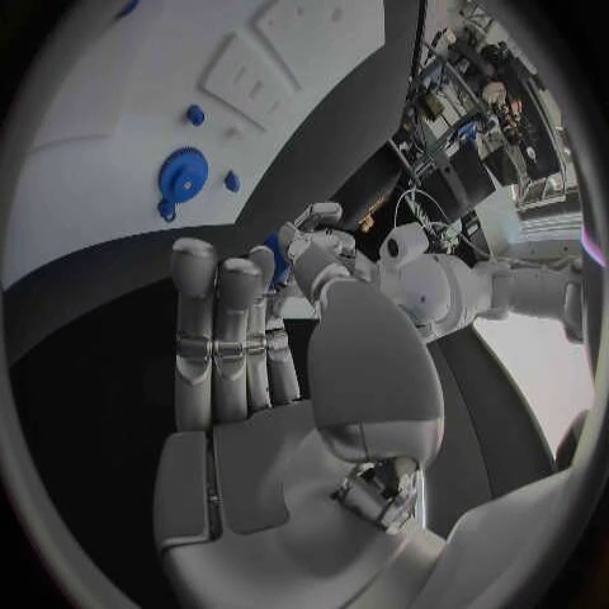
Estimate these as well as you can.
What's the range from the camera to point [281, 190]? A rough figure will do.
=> Looks like 36cm.
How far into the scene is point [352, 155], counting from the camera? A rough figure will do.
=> About 42cm from the camera.
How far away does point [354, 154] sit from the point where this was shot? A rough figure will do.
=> It's 42cm away.
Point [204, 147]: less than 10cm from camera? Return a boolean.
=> False
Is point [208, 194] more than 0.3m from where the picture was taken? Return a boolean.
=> False
